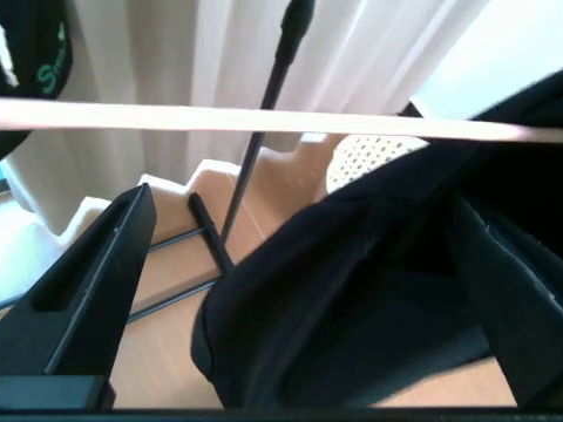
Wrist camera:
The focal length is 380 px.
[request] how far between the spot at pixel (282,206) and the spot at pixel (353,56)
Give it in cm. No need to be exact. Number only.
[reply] 53
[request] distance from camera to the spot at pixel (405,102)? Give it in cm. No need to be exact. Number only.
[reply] 164
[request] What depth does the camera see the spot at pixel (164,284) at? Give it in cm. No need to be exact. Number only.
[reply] 108
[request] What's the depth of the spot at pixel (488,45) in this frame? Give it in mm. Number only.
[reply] 1291
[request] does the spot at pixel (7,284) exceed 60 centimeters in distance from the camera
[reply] Yes.
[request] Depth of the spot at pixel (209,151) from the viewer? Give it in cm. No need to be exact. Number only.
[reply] 122
